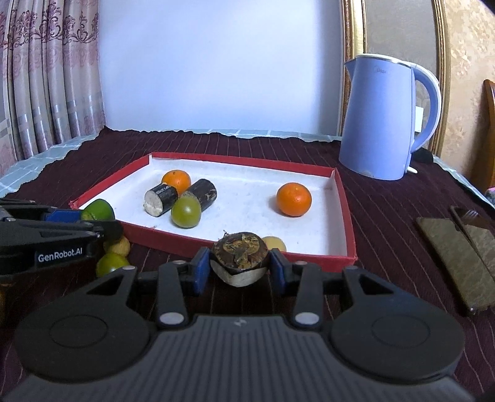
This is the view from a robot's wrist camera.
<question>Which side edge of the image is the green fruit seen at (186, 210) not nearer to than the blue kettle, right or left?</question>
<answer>Right</answer>
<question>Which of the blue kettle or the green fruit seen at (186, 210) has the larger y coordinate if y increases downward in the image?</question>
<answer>The green fruit</answer>
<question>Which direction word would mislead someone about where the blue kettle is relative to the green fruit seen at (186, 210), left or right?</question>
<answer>Left</answer>
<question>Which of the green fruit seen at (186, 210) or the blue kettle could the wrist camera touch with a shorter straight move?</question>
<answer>The green fruit</answer>
